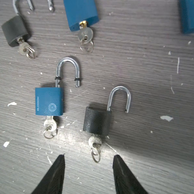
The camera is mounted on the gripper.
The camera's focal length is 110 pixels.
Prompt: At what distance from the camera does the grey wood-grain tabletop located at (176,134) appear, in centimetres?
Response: 13.0

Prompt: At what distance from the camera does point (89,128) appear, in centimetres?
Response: 13.0

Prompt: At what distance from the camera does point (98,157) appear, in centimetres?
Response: 14.2

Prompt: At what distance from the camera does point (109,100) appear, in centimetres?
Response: 13.5

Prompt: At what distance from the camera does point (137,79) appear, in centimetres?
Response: 13.5

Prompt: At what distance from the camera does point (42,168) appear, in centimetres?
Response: 15.3

